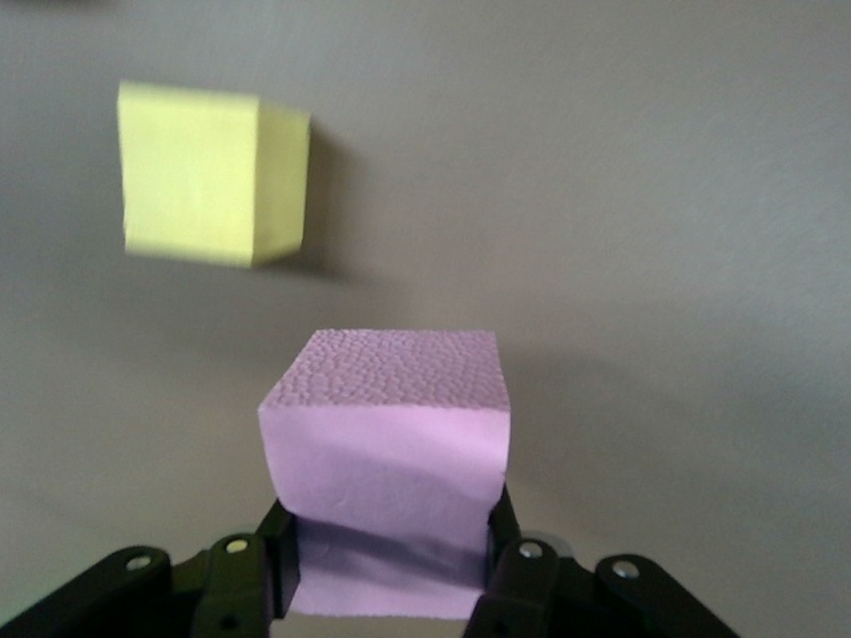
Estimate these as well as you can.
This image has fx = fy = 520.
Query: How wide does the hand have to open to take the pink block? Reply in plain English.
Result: About 5.8 centimetres across.
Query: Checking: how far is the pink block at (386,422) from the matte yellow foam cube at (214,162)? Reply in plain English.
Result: It comes to 14.7 centimetres.
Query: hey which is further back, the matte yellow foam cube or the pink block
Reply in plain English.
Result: The matte yellow foam cube, I'd say.
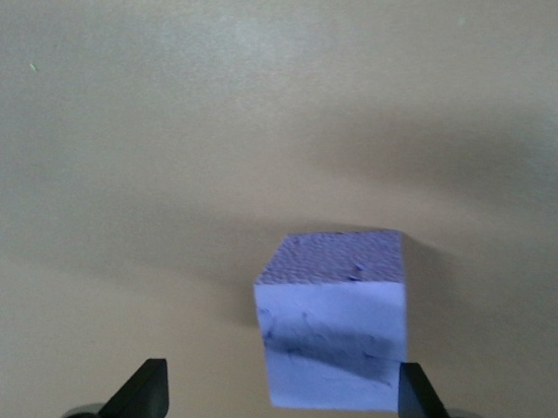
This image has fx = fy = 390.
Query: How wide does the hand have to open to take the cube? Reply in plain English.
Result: About 5.9 centimetres across.
